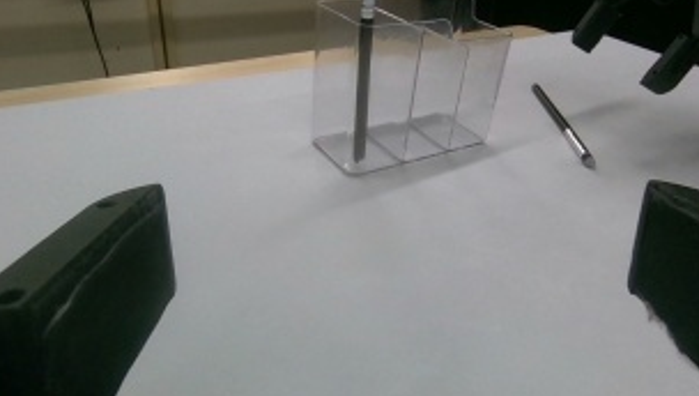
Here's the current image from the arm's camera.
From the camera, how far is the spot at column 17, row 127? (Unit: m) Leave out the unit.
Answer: 0.353
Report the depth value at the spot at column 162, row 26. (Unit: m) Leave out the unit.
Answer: 1.434
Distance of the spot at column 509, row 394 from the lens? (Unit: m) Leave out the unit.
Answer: 0.205
